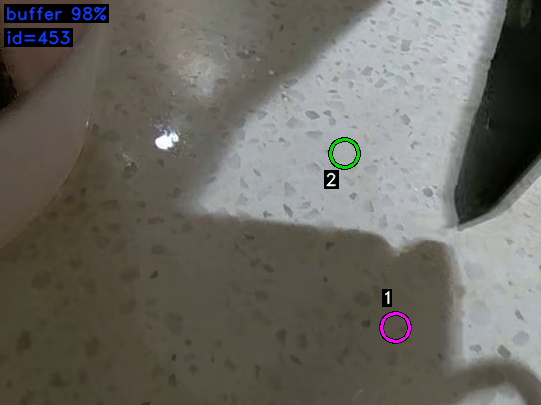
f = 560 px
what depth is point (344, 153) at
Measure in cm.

approx. 15.3 cm

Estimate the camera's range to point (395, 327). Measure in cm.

approx. 12.5 cm

